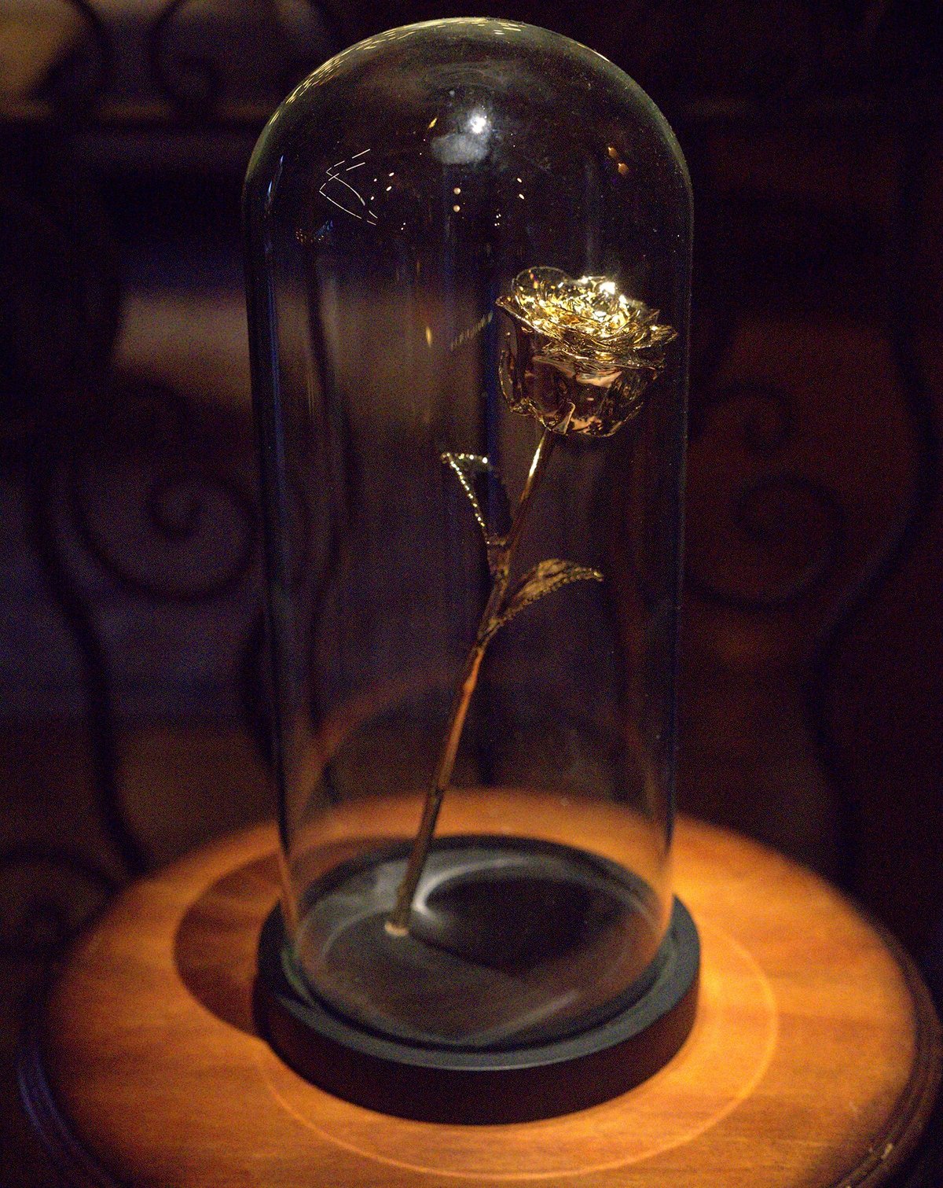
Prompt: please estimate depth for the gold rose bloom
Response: About 52.0 centimetres from the camera.

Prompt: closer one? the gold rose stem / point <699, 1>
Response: It looks like the gold rose stem is nearer.

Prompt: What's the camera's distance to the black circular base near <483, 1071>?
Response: Somewhere near 52.0 centimetres.

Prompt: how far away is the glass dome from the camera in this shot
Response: About 58.5 centimetres.

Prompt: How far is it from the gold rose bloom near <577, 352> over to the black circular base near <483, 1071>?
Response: The distance is about 19.9 centimetres.

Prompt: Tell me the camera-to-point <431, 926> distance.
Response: It's 58.1 centimetres away.

